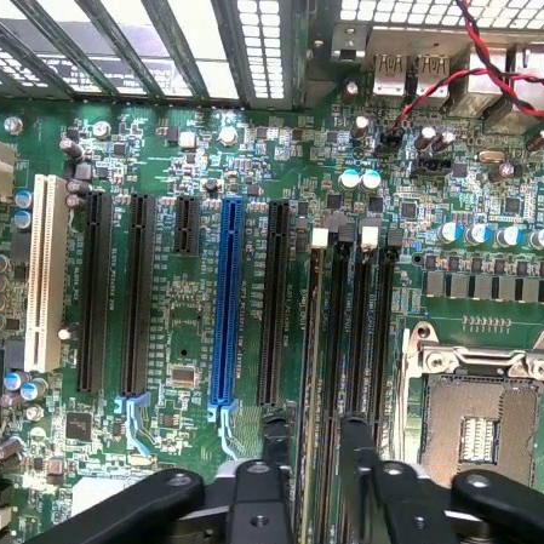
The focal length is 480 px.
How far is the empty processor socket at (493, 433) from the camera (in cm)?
21.6
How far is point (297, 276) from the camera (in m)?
0.22
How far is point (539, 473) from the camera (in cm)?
21.3
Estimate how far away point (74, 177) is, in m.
0.22
